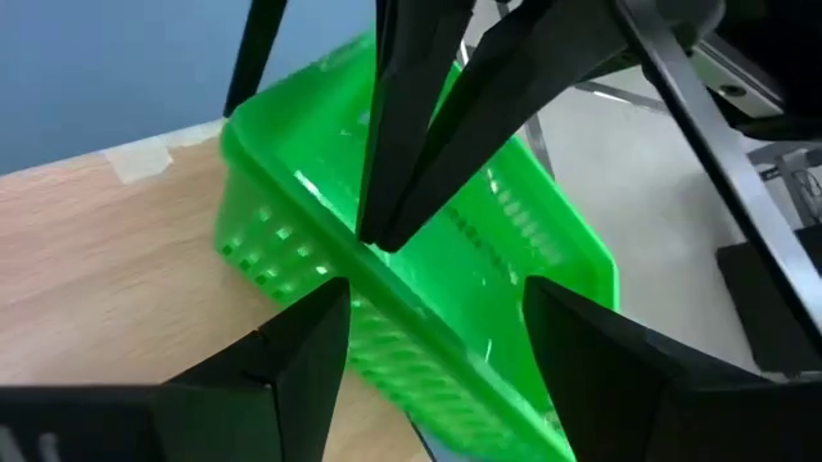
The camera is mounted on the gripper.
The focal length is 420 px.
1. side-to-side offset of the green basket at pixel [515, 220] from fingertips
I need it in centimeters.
Right: 4.8 cm.
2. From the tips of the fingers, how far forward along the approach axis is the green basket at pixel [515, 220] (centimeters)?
Around 12.4 cm.
